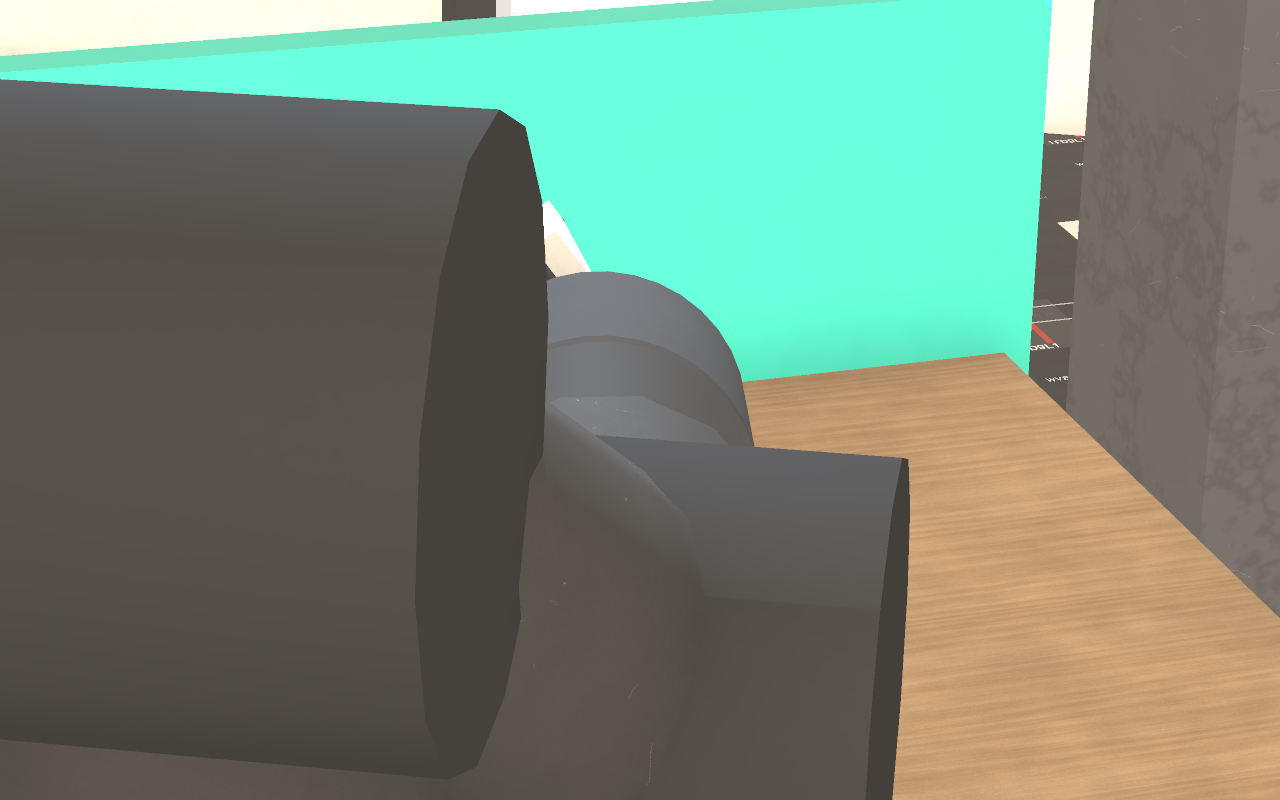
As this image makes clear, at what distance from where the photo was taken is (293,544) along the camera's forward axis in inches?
16.36

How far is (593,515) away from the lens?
0.514 meters

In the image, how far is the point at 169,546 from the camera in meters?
0.418

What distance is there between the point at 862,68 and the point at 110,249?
90.2 centimetres

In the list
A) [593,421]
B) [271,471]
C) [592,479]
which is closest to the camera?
[271,471]

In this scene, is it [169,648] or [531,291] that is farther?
[531,291]

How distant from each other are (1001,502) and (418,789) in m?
0.752

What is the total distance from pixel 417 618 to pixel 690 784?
0.140 m

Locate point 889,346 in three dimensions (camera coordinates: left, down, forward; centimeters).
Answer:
(-10.5, -2.2, 135.7)

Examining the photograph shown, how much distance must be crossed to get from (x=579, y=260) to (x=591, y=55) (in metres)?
0.506

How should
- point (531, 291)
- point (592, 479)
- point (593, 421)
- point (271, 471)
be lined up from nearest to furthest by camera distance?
1. point (271, 471)
2. point (531, 291)
3. point (592, 479)
4. point (593, 421)

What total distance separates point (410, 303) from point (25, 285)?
51 millimetres

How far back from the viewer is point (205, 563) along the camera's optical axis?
0.418 m

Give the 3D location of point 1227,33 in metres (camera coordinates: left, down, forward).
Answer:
(-0.425, -0.265, 2.336)

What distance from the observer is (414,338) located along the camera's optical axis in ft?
1.357

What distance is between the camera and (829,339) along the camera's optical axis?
4.421 feet

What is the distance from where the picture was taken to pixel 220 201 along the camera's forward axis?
1.400 ft

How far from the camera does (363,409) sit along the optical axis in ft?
1.352

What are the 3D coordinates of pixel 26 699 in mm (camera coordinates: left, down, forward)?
(83, 41, 439)

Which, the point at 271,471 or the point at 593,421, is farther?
the point at 593,421

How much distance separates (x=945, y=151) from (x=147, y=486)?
93.8 centimetres

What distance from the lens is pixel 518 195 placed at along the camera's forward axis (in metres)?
0.467
